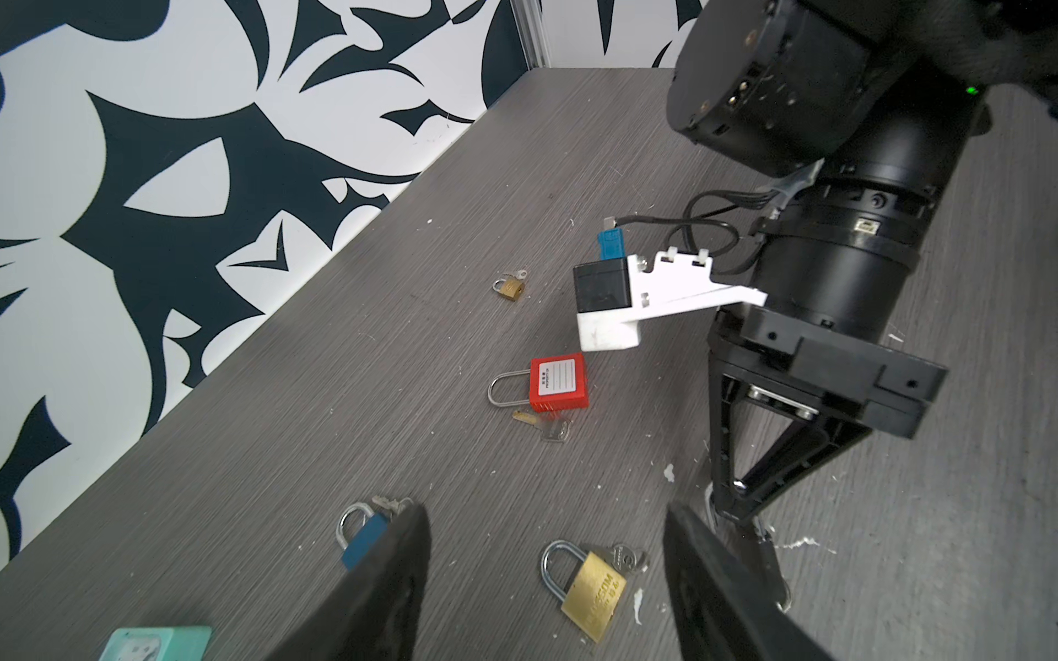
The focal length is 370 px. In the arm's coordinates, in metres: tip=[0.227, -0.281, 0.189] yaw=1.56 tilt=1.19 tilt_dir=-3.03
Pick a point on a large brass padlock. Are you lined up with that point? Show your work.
Large brass padlock: at (593, 595)
Going straight down, the gripper lands at: (624, 599)
Error right in the picture ≈ -0.018 m
Error up in the picture ≈ 0.002 m
Picture right, in the arm's axes = (cos(yaw), sin(yaw)) = (cos(1.56), sin(1.56)) = (0.011, 1.000)
Picture up, in the arm's axes = (-sin(yaw), cos(yaw)) = (-1.000, 0.011)
Move = error right * picture right + error up * picture up = -0.018 * (0.011, 1.000) + 0.002 * (-1.000, 0.011) = (-0.002, -0.018) m
New position = tip + move = (0.227, -0.281) + (-0.002, -0.018) = (0.225, -0.299) m
Distance to move = sqrt((-0.002)^2 + (-0.018)^2) = 0.018 m
Lined up (within 0.02 m)? 0.018 < 0.02, so yes
